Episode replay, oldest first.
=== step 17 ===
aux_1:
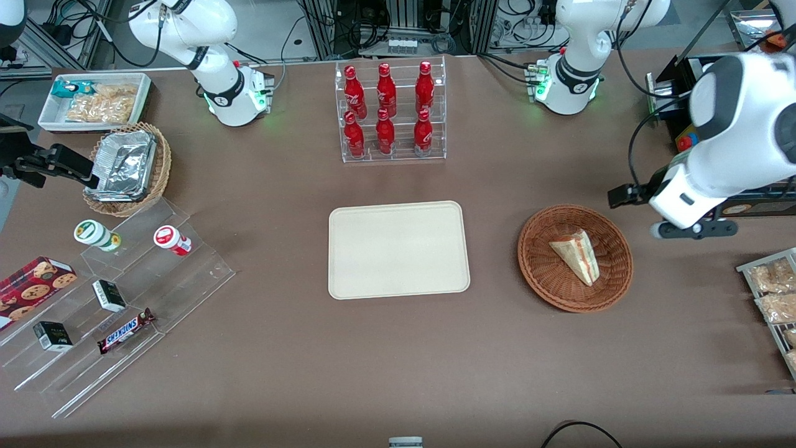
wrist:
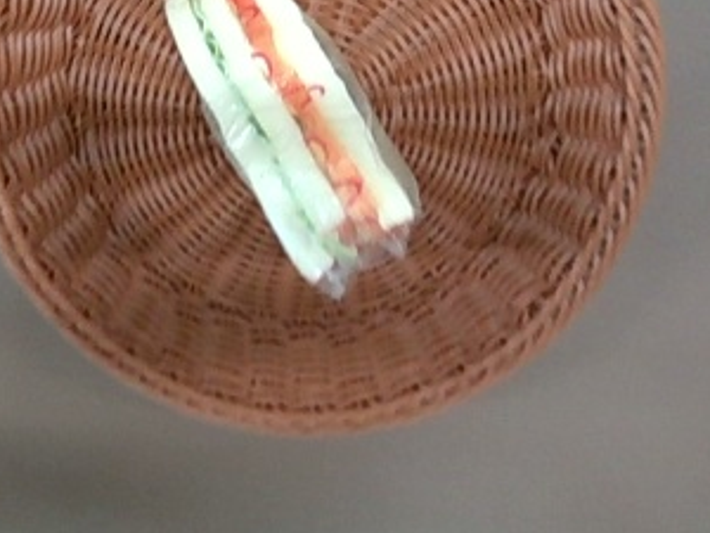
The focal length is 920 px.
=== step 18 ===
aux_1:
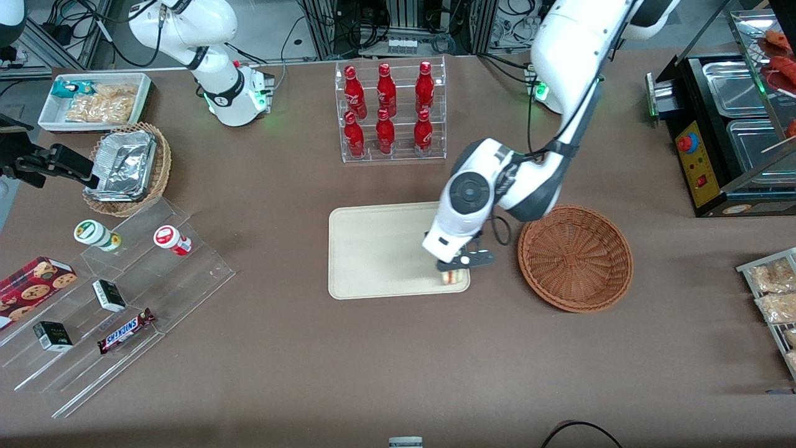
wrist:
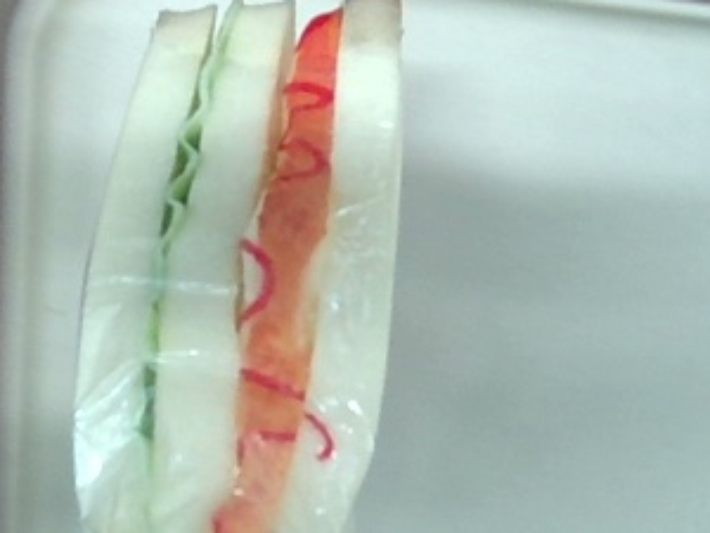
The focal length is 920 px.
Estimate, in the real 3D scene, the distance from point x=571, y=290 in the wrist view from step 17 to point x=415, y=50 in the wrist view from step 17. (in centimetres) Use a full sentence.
Going straight from point x=571, y=290 in the wrist view from step 17 to point x=415, y=50 in the wrist view from step 17 covers 12.7 cm.

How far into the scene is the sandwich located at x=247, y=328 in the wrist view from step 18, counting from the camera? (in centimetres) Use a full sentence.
The image puts the sandwich located at x=247, y=328 in the wrist view from step 18 at a depth of 12.1 cm.

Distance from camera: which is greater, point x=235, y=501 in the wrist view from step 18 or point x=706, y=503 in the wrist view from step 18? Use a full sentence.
Comparing point x=235, y=501 in the wrist view from step 18 with point x=706, y=503 in the wrist view from step 18, the object at greater depth is point x=706, y=503 in the wrist view from step 18.

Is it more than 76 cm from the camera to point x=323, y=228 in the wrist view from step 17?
No

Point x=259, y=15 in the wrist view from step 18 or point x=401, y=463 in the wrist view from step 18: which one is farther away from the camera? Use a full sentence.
Of point x=259, y=15 in the wrist view from step 18 and point x=401, y=463 in the wrist view from step 18, the one sitting further away is point x=401, y=463 in the wrist view from step 18.

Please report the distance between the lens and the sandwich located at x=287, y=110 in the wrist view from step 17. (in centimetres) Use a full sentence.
The image puts the sandwich located at x=287, y=110 in the wrist view from step 17 at a depth of 34.1 cm.

